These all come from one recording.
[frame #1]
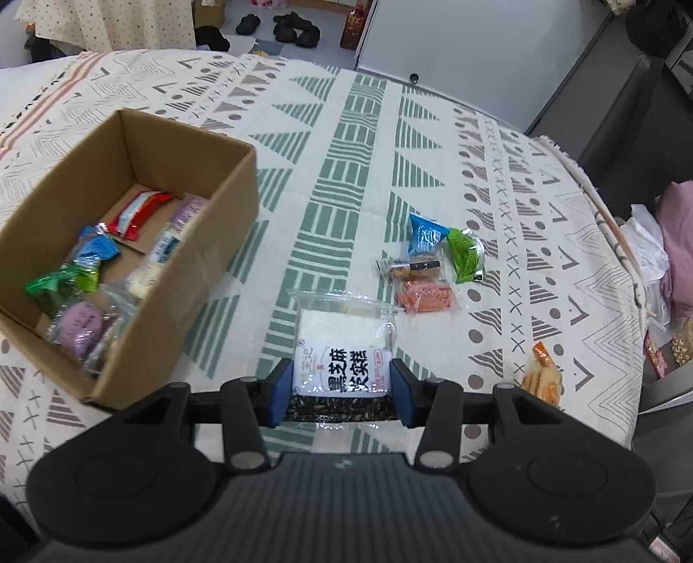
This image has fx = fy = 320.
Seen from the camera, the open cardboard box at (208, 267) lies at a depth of 8.3 inches.
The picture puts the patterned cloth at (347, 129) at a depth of 15.5 inches.
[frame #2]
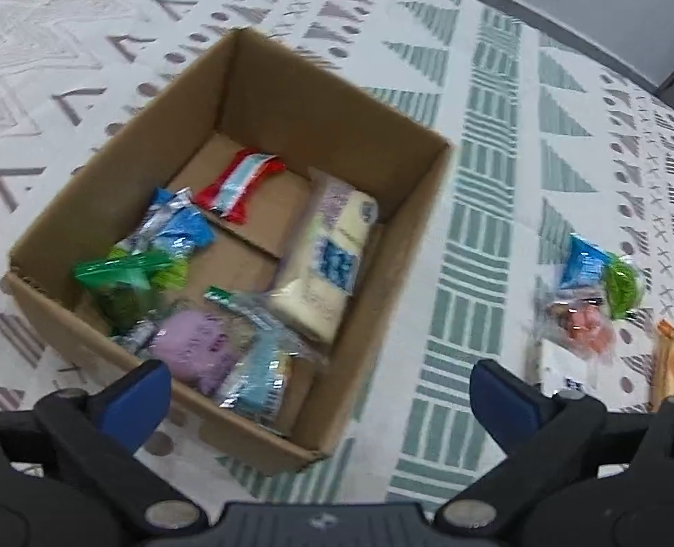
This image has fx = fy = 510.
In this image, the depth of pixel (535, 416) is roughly 4.0 inches.
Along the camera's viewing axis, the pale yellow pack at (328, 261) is 11.3 inches out.
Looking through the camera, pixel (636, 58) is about 54.8 inches away.
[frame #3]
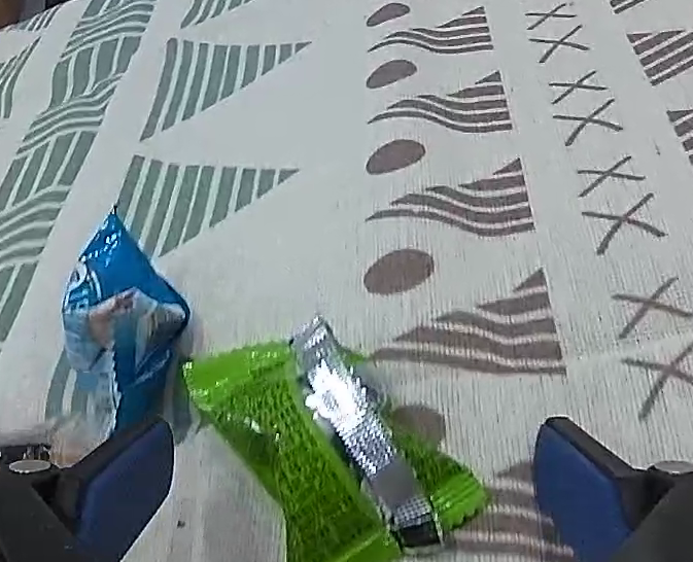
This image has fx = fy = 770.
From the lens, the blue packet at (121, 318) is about 7.5 inches away.
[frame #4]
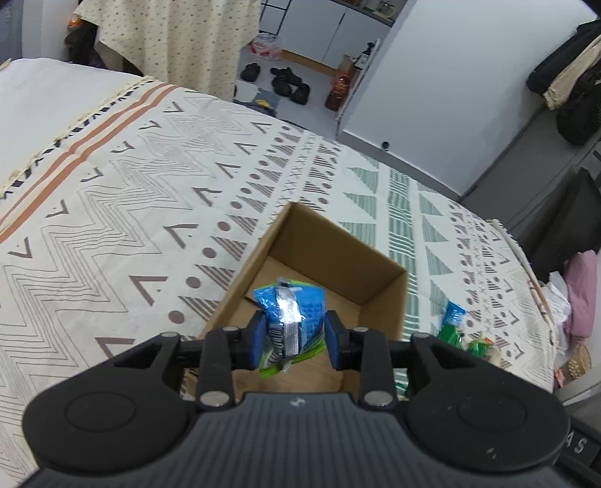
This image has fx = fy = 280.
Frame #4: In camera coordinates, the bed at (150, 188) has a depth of 14.1 inches.
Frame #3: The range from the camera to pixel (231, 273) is 8.7 inches.
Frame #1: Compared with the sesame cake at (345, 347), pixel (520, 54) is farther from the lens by 33.0 inches.
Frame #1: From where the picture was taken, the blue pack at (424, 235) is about 11.9 inches away.
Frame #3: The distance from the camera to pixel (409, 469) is 5.6 inches.
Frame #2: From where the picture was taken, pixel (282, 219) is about 13.1 inches away.
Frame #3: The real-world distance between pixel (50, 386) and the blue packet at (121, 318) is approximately 1.7 inches.
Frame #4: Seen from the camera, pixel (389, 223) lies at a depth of 19.6 inches.
